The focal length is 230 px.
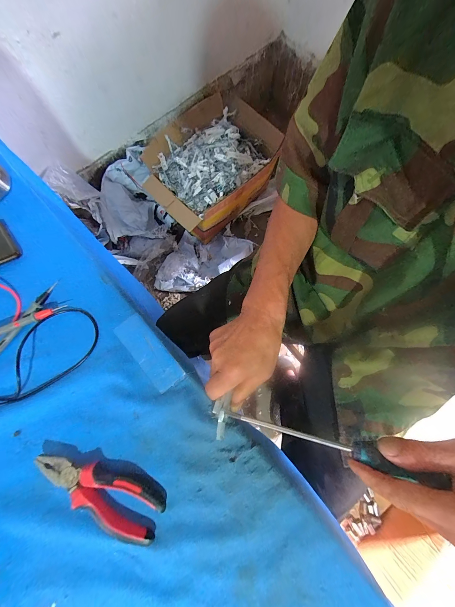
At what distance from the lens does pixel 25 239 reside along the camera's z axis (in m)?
0.36

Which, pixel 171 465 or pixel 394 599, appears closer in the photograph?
pixel 171 465

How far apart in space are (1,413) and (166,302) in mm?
707

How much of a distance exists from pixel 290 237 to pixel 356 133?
130 mm

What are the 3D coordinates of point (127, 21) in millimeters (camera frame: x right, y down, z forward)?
(-274, -773, 637)

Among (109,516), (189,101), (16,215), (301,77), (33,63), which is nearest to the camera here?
(109,516)

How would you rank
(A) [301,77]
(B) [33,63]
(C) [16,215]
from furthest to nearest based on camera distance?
(A) [301,77]
(B) [33,63]
(C) [16,215]

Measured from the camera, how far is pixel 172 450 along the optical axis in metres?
0.29

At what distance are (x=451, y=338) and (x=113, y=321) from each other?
1.267 feet

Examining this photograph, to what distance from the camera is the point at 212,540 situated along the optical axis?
0.27 m

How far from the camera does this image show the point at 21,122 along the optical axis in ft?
1.98

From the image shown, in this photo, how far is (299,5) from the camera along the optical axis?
2.871 ft

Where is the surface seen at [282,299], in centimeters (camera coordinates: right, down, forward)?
(7.2, -0.6, 30.3)

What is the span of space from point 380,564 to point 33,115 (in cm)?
163.6

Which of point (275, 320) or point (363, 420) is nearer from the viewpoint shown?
point (275, 320)

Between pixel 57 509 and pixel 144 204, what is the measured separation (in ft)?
3.09

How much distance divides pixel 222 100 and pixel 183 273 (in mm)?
710

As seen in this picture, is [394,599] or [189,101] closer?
[394,599]

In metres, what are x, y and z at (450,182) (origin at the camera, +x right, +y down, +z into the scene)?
(0.180, -0.098, 0.187)

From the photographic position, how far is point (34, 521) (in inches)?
10.57

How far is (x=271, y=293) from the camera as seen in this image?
0.30m

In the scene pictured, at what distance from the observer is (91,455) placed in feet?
0.94

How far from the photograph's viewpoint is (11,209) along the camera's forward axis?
37.3 cm
